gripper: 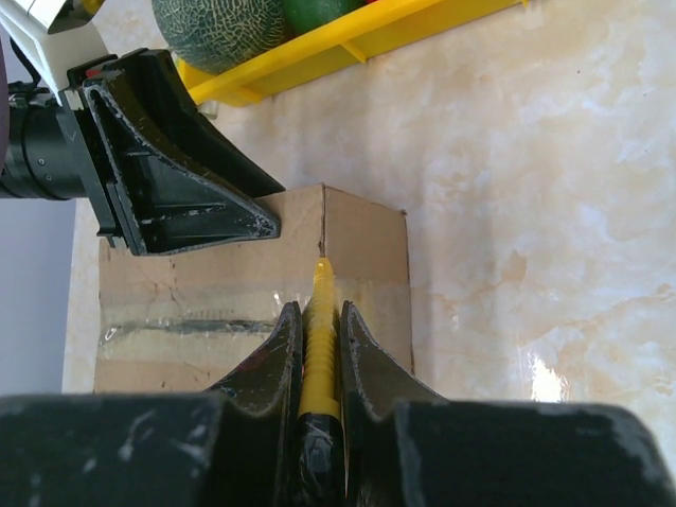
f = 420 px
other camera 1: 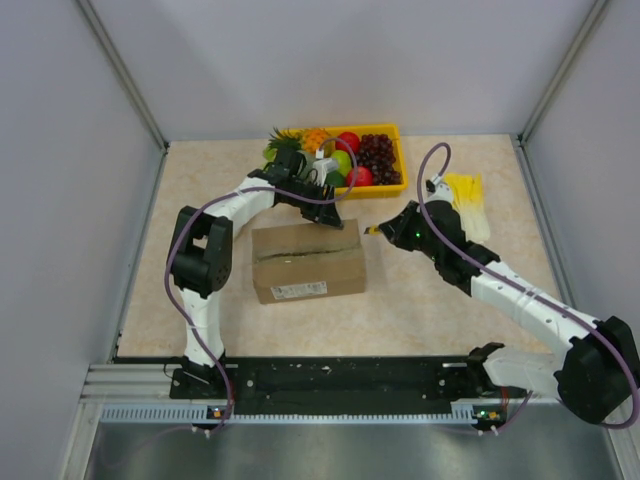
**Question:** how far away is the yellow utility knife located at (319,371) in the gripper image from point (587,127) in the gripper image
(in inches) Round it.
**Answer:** About 9 inches apart.

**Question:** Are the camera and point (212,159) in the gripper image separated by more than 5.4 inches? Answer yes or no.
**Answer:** yes

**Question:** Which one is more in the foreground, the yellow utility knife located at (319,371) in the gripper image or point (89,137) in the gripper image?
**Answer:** The yellow utility knife located at (319,371) in the gripper image, by the look of it.

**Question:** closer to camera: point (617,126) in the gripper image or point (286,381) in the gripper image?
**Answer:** Point (286,381) in the gripper image is closer to the camera.

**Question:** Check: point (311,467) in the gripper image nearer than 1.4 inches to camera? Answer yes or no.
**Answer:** no

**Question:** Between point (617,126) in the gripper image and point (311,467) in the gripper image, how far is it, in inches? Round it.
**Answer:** roughly 10 inches

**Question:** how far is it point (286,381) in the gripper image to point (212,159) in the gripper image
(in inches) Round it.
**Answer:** Approximately 9 inches.

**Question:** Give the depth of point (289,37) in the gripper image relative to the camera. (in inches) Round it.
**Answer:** Somewhere near 14 inches.

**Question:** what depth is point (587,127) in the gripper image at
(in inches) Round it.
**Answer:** Roughly 10 inches.

